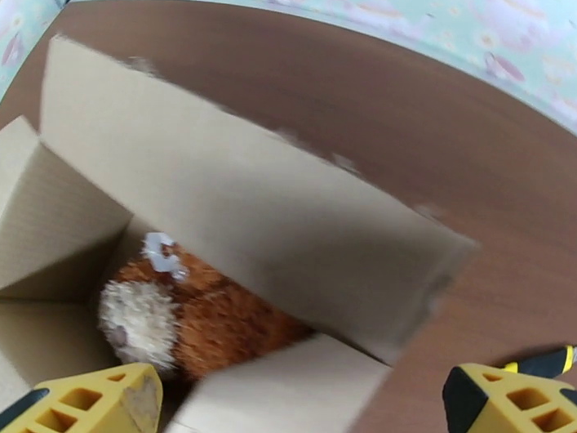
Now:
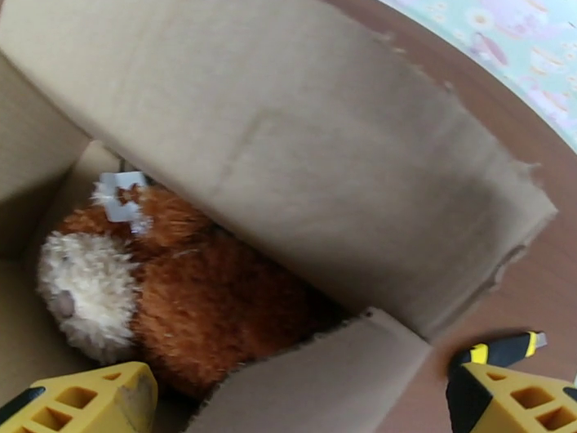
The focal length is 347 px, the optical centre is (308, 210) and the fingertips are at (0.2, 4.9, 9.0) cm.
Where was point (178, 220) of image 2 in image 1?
[208, 269]
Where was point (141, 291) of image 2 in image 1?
[180, 325]
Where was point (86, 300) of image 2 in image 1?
[135, 333]
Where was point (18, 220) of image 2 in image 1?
[81, 270]
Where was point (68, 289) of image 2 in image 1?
[121, 325]
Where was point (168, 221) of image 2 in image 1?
[201, 270]
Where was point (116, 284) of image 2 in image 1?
[159, 320]
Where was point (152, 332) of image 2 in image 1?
[189, 357]
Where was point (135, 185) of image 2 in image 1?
[175, 242]
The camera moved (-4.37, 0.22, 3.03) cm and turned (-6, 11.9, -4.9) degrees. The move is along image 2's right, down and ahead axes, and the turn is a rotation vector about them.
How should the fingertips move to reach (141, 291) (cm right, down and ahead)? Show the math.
In image 1: (180, 325)
Lens distortion: small
With the camera's turn undone = (180, 325) rotated by (6, -11.9, 4.9) degrees = (86, 281)
Disparity in x = 86 - 141 = -55 px
Pixels from centre = 86 - 308 = -222 px
Depth = (focal length * move right - pixels from centre * move ahead) / disparity = (347 * (-4.37) - (-222) * 3.03) / (-55) = (-1516.39 - (-672.66)) / (-55) = -843.73 / (-55) = 15.3 cm
Right of the camera ~ -8.3 cm
Down from the camera ~ 4.0 cm
Offset = (right, down, depth) - fingertips = (-8.3, 4.0, 15.3) - (0.2, 4.9, 9.0) = (-8.5, -0.9, 6.3) cm
Would closing now pinch that exact spot? no
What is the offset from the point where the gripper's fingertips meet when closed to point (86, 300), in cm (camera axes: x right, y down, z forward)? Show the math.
In image 1: (135, 333)
Lens distortion: too large to triangulate
Estimated depth ~ 15.1 cm
Right of the camera ~ -12.0 cm
Down from the camera ~ 4.8 cm
Offset = (right, down, depth) - fingertips = (-12.0, 4.8, 15.1) - (0.2, 4.9, 9.0) = (-12.2, -0.1, 6.1) cm
Would closing now pinch that exact spot? no
